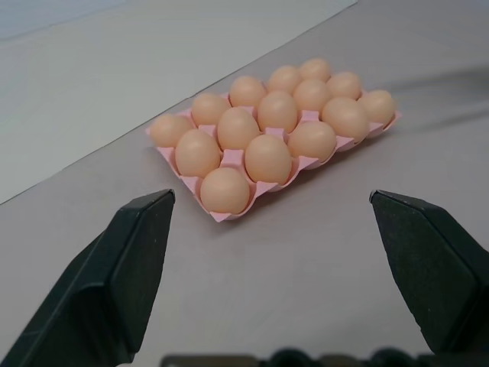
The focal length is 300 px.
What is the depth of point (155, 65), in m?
0.43
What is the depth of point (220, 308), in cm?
19.0
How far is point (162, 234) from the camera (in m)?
0.09
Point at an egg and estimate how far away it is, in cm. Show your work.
Pixel: (225, 187)
Endpoints: (200, 190), (249, 190)
Size in the image = 249 - 200 = 49 px
True size: about 3.8 cm
Distance from the camera = focal length * true size / size in the image = 300 * 3.8 / 49 = 23.3 cm
